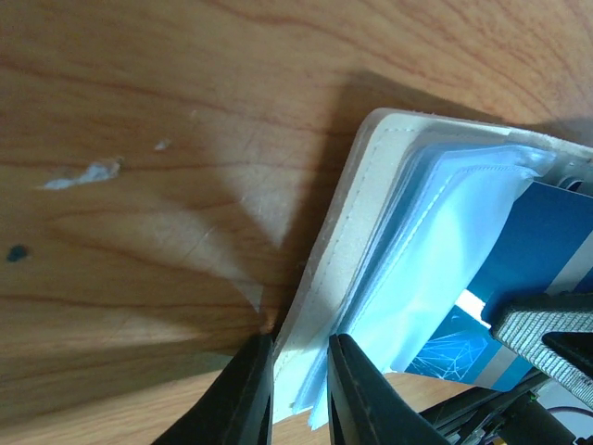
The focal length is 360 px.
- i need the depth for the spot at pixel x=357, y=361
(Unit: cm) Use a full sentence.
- From where the picture was taken, the spot at pixel x=357, y=361 is about 7.5 centimetres away.
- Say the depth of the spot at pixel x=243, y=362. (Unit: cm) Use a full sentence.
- The distance between the lens and the spot at pixel x=243, y=362 is 7.5 centimetres.
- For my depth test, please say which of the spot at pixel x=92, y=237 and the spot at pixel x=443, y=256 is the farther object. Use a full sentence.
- Of the two, the spot at pixel x=92, y=237 and the spot at pixel x=443, y=256, the farther is the spot at pixel x=443, y=256.
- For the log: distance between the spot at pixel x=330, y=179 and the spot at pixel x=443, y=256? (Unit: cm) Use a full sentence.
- As the crow flies, the spot at pixel x=330, y=179 to the spot at pixel x=443, y=256 is 5.0 centimetres.
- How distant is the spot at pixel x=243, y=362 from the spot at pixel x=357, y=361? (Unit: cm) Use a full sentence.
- Measured point to point, the spot at pixel x=357, y=361 and the spot at pixel x=243, y=362 are 2.4 centimetres apart.
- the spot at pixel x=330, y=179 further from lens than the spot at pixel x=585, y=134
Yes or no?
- No.
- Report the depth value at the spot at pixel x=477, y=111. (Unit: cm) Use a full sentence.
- Looking through the camera, the spot at pixel x=477, y=111 is about 8.9 centimetres away.
